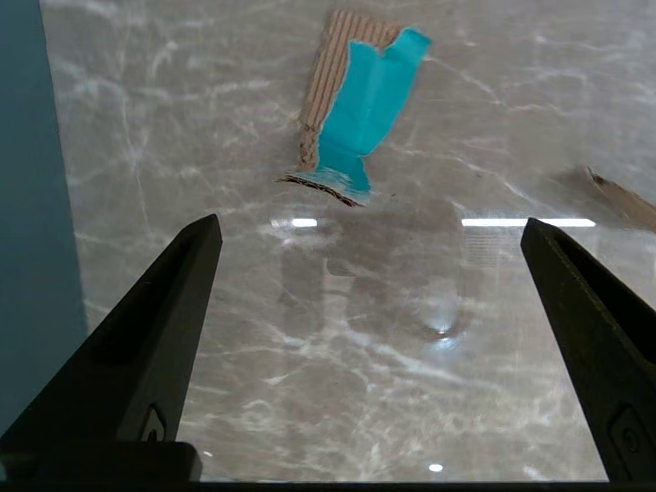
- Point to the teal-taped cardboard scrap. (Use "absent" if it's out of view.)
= (357,109)
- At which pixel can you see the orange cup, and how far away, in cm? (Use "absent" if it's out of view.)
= absent
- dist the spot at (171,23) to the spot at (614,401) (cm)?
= 22.3
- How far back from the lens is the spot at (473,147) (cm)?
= 20.1
